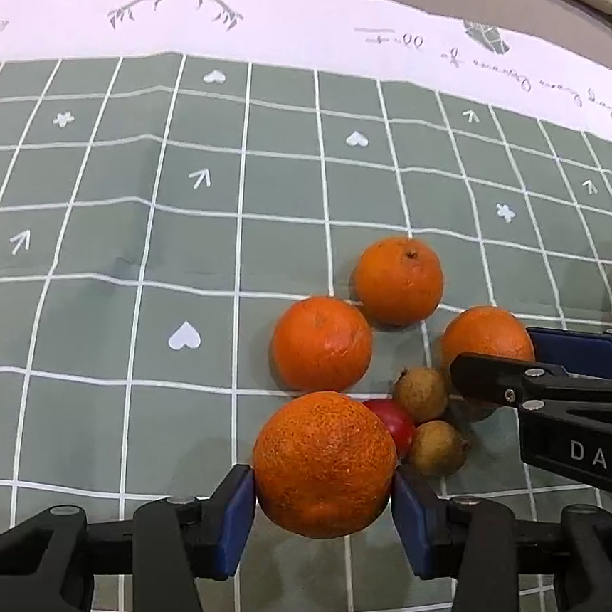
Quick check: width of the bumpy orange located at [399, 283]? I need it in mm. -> Best guess: 43 millimeters.
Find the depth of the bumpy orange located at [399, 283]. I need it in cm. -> That's 24.5 centimeters.
